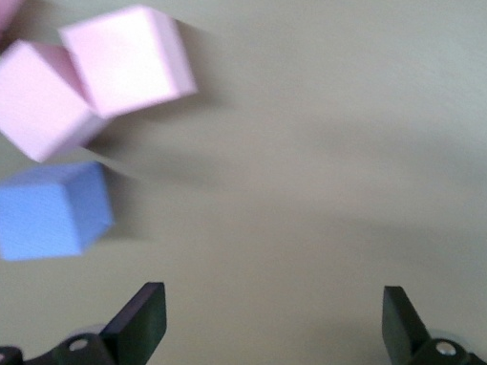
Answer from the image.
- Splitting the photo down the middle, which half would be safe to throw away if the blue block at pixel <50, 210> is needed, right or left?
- Right.
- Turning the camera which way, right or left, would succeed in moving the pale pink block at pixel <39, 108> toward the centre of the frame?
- Left.
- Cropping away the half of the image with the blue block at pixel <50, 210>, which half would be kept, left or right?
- Right.
